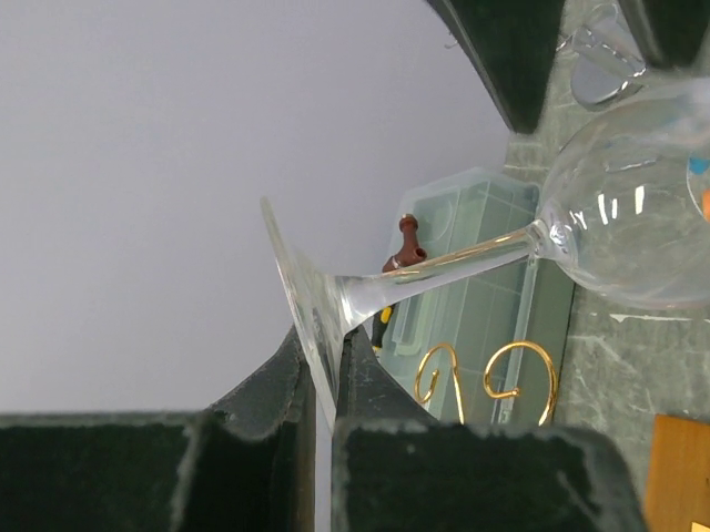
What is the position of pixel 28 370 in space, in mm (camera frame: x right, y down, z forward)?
(-414, 133, 601)

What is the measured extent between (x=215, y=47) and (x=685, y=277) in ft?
2.35

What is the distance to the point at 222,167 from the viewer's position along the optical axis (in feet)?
2.29

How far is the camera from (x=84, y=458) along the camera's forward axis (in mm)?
32

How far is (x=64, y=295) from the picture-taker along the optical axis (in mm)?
619

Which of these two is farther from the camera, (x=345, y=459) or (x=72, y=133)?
(x=72, y=133)

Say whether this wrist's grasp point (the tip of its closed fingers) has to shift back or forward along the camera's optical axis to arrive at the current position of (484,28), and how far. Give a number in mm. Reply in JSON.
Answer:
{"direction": "forward", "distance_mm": 66}

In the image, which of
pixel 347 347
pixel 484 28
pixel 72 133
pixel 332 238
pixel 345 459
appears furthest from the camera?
pixel 332 238

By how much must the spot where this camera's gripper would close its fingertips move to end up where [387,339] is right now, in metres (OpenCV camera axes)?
(0.052, 0.086, 0.529)

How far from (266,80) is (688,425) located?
0.69 m

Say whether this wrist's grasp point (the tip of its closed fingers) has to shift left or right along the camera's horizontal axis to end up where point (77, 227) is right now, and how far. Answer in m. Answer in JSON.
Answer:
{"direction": "left", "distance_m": 0.359}

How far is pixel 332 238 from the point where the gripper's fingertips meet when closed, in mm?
618

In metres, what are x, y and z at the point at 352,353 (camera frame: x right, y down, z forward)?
(-0.001, 0.020, 0.108)

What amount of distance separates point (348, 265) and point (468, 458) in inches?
29.16

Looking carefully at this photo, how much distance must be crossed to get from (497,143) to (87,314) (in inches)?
29.25

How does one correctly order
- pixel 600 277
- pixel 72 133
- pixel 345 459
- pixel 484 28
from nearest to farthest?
pixel 345 459
pixel 600 277
pixel 484 28
pixel 72 133

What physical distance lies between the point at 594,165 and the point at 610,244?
23mm

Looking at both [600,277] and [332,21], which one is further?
[332,21]

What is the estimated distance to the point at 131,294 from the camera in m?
0.65

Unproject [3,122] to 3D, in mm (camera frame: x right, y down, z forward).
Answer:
(-442, -181, 598)

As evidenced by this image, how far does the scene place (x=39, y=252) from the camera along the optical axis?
1.999 feet

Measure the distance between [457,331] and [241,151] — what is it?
15.98 inches

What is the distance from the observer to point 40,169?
0.61 m

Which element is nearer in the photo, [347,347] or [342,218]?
[347,347]

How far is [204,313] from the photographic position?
0.69m

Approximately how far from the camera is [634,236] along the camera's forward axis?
0.422 ft

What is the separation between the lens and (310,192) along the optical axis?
0.75m
